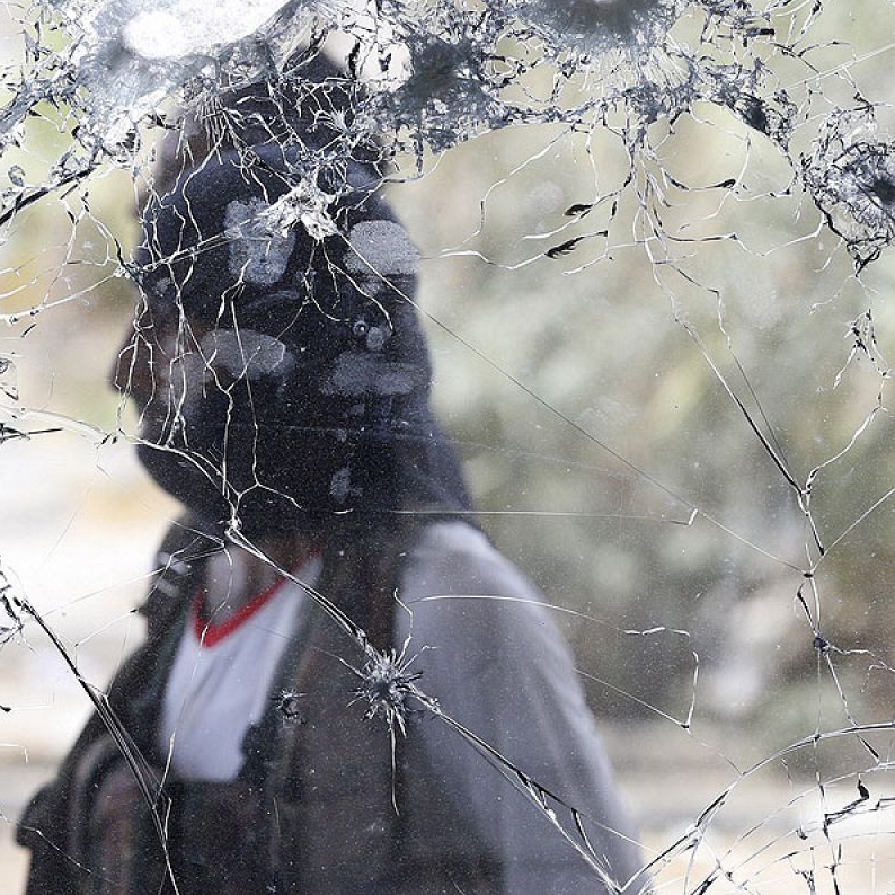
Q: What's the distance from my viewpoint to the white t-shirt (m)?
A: Around 0.892 m
